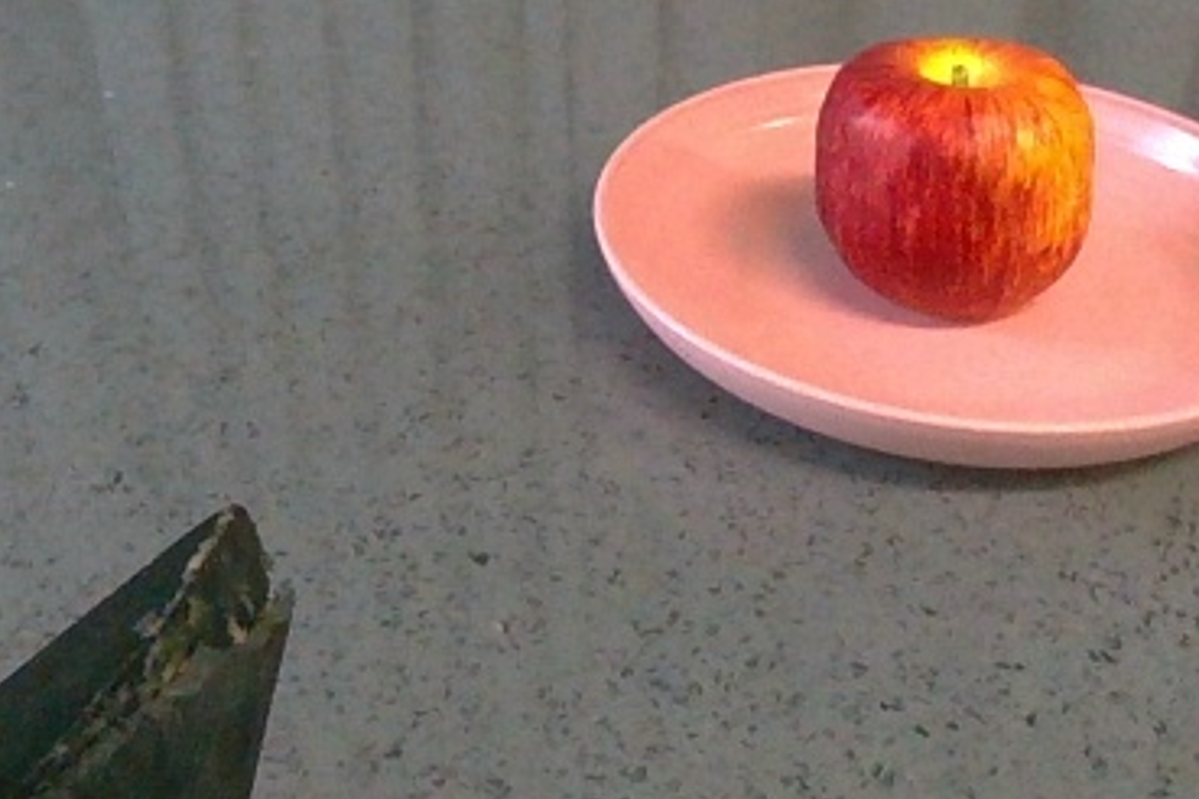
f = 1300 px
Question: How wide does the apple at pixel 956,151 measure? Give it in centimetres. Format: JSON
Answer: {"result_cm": 6.6}

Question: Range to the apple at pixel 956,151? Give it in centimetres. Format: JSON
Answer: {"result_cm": 29.5}

